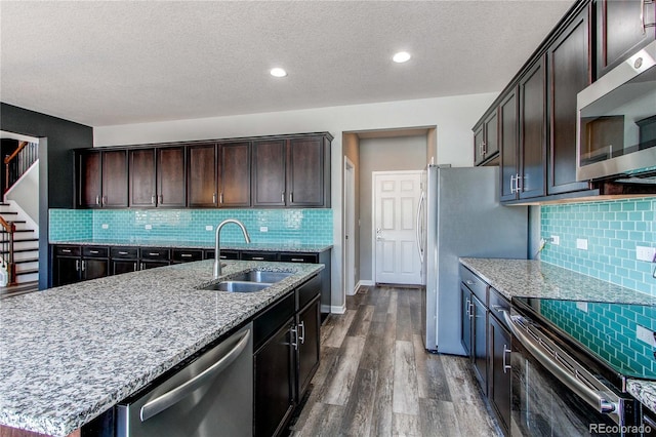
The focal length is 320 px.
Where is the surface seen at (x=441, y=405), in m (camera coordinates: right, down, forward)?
(0.76, 1.26, 2.12)

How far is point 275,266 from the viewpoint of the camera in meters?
2.33

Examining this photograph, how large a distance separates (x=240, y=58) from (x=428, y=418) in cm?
316

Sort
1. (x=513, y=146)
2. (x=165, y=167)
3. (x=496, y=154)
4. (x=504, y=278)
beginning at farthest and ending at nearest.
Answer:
(x=165, y=167)
(x=496, y=154)
(x=513, y=146)
(x=504, y=278)

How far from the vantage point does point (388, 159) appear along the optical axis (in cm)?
556

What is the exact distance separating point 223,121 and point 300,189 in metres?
1.72

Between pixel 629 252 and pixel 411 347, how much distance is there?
1890 mm

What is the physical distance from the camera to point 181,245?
4031mm

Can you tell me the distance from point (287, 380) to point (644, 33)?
218 cm

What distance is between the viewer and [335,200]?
4.14 metres

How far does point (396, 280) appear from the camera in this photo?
221 inches

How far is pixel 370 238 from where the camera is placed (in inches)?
224

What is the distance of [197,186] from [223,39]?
88.8 inches

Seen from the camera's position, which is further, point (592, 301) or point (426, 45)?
point (426, 45)

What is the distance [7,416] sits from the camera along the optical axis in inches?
23.8

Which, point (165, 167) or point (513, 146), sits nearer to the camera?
point (513, 146)

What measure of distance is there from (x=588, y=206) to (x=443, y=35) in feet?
5.32

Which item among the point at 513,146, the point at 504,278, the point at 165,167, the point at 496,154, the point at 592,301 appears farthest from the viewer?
the point at 165,167

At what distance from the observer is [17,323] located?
1.10 meters

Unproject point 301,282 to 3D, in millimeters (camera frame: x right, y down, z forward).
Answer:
(-165, 404, 1991)

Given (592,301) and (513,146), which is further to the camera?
(513,146)

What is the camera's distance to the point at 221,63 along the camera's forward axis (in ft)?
9.51

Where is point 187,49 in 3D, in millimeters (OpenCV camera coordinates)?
(-1188, -1421, 2658)
